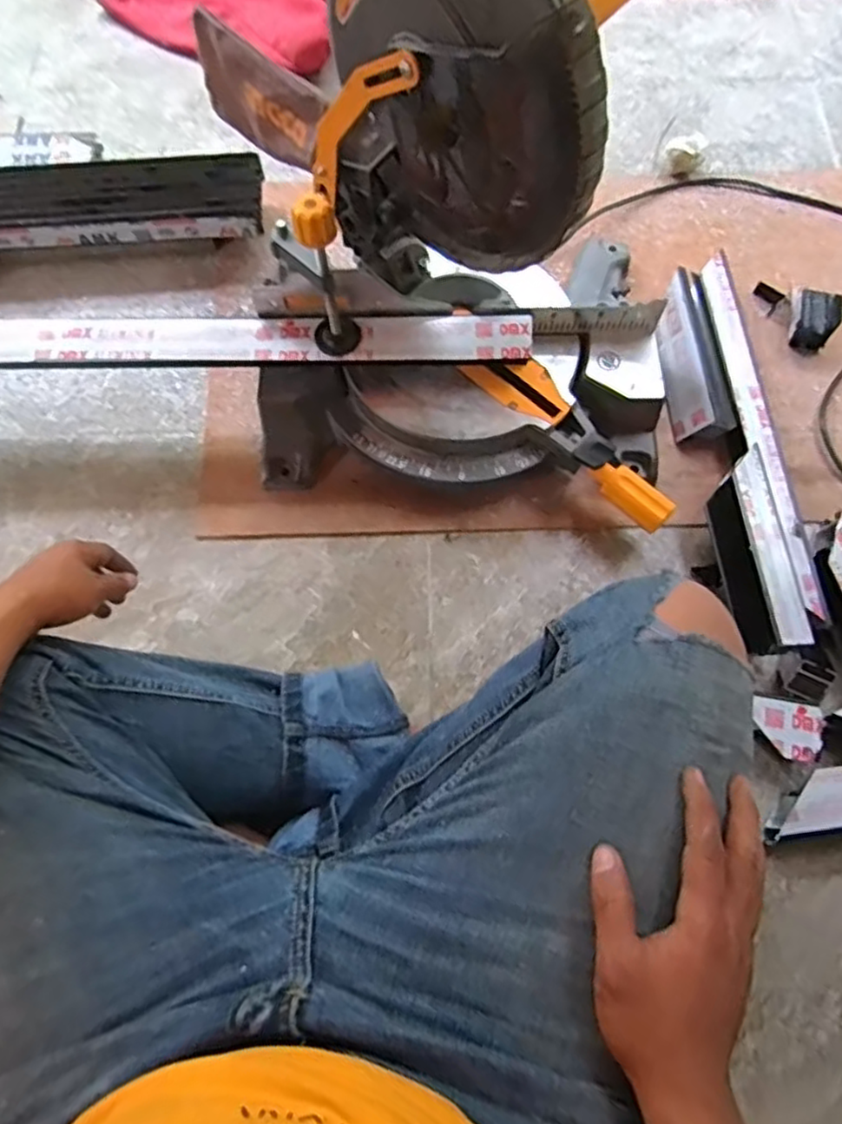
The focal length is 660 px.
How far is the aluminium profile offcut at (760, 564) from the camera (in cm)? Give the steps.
Edges: (740, 458), (796, 648)
Actual span ≈ 21.0 cm
Span in the image = √((796 − 740)² + (648 − 458)²) = 198 px
Depth = focal length × actual span / span in the image = 660 × 21.0 / 198 = 70.0 cm
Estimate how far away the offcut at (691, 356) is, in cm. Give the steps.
Edges: (675, 272), (714, 440)
Actual span ≈ 21.2 cm
Span in the image = √((714 − 675)² + (440 − 272)²) = 172 px
Depth = focal length × actual span / span in the image = 660 × 21.2 / 172 = 81.3 cm
